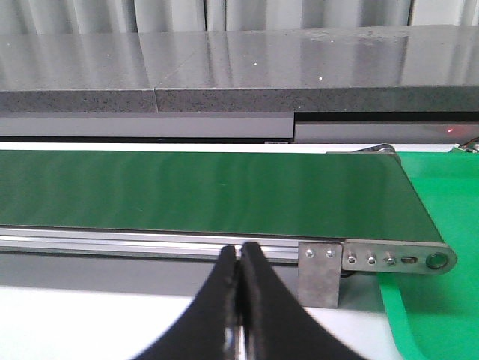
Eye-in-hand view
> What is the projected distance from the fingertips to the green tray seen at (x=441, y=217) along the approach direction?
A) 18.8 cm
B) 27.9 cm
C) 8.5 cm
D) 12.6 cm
B) 27.9 cm
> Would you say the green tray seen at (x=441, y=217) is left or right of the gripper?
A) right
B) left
A) right
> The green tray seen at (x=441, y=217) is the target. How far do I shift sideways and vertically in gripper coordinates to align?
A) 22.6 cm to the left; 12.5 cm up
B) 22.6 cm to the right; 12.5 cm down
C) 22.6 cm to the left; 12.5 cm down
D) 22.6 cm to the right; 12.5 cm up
B) 22.6 cm to the right; 12.5 cm down
